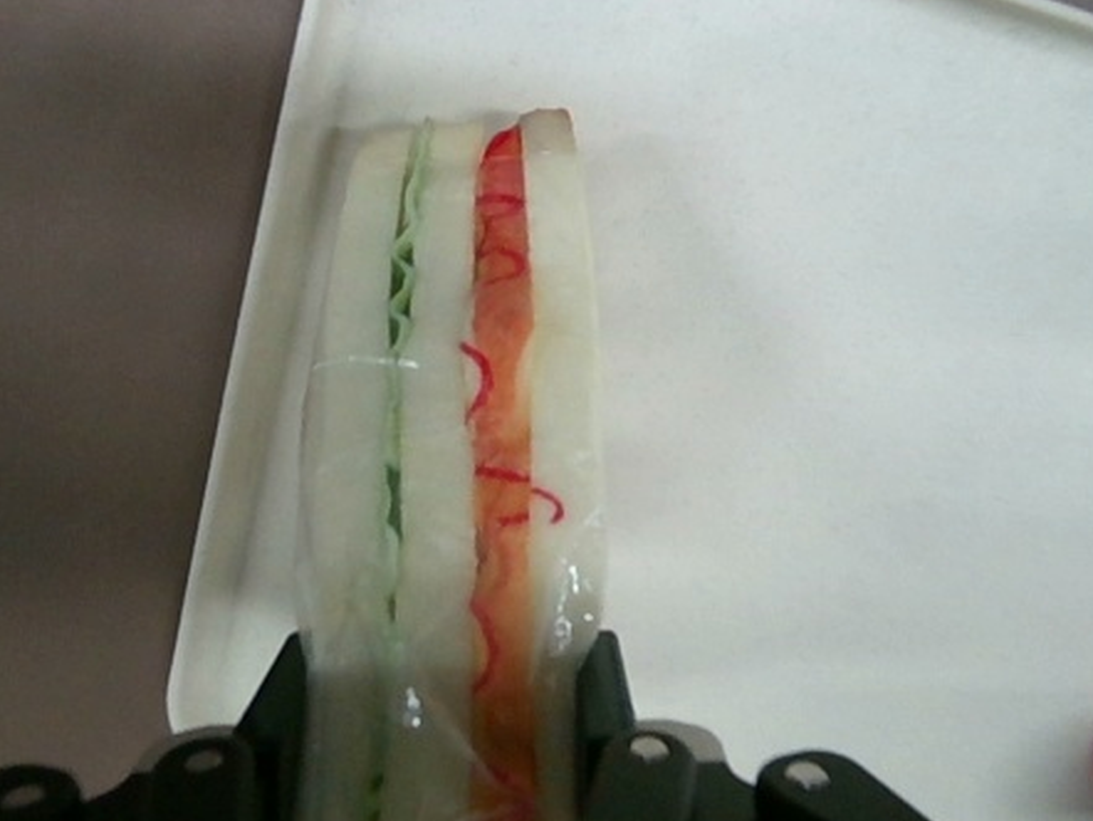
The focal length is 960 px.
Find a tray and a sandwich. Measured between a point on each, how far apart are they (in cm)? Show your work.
Tray: pixel (970, 317), depth: about 25.1 cm
Sandwich: pixel (456, 436), depth: about 15.2 cm
Difference across the image: about 12.3 cm
Depth difference = 25.1 - 15.2 = 9.9 cm
Total distance = sqrt(difference across the image^2 + depth difference^2) = sqrt(12.3^2 + 9.9^2) = 15.8 cm
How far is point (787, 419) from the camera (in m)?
0.256
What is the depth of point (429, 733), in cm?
13.3
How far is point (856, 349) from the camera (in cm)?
25.1
